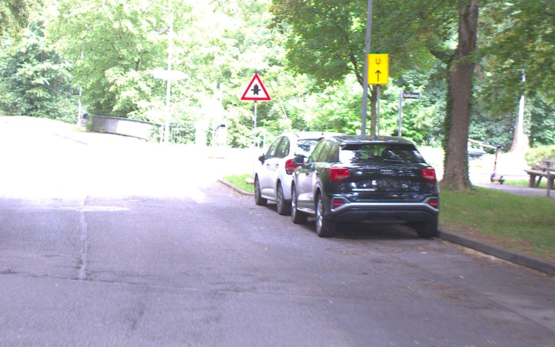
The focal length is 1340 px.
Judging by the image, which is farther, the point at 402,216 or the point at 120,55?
the point at 120,55

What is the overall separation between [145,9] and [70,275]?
58458mm

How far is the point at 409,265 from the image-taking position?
53.1ft

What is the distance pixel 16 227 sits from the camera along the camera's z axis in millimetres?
21051

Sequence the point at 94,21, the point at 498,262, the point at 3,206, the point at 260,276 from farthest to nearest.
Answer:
the point at 94,21, the point at 3,206, the point at 498,262, the point at 260,276

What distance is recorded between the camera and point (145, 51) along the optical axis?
7402 cm

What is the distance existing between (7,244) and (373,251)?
499 cm

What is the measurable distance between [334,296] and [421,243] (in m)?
6.50

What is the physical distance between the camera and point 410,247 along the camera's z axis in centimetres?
1887

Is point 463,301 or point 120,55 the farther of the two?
point 120,55

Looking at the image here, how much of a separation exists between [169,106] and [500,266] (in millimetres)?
57099

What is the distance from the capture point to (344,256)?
1729 centimetres

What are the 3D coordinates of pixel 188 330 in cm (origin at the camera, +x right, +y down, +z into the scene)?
(-73, 127, 1091)

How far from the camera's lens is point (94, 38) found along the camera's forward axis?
74.0 metres

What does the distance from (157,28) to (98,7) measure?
14.4 feet

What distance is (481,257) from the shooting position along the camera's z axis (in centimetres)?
1732

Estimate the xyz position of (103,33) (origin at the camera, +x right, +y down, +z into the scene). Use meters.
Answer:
(-9.71, -7.71, 74.06)

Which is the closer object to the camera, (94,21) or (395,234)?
(395,234)

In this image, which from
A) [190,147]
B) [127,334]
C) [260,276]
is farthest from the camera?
[190,147]

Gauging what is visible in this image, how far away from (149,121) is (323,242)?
161 ft

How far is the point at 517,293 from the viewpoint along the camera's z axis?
13.4m

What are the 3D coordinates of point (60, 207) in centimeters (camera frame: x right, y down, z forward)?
(-414, 64, 2548)

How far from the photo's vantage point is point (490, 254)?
17825mm
